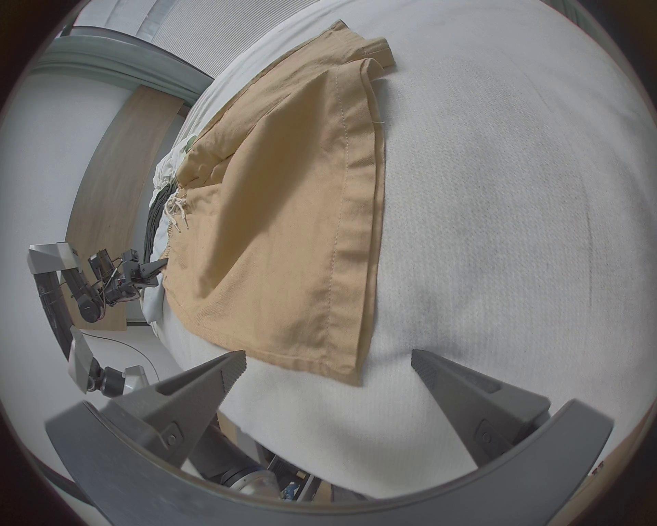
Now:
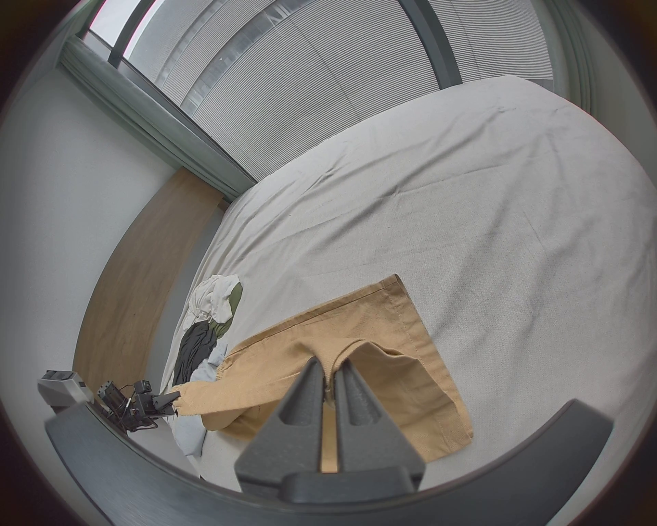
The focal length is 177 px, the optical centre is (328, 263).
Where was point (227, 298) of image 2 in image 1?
[184, 150]
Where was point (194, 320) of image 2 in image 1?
[157, 192]
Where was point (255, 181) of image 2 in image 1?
[213, 77]
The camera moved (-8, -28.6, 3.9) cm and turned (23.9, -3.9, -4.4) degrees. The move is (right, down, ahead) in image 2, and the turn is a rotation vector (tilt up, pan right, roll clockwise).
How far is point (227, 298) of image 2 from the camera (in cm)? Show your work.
In image 1: (184, 150)
Lens distortion: too large to triangulate
Depth ≈ 48.9 cm
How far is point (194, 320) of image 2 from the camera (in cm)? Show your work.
In image 1: (157, 192)
Lens distortion: too large to triangulate
Depth ≈ 53.2 cm
